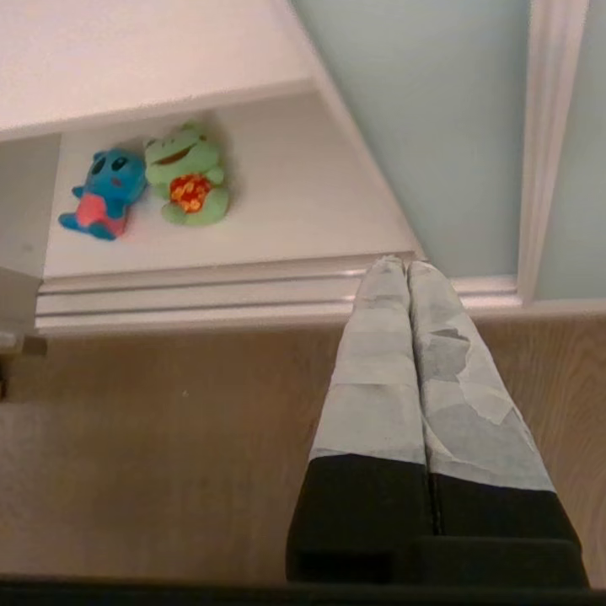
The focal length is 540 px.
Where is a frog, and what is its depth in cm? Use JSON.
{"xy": [184, 158], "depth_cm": 92.9}
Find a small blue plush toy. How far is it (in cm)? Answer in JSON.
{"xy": [112, 190], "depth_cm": 95.1}
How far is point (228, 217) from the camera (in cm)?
97.4
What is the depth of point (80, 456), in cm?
104.3
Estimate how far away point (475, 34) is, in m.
0.311
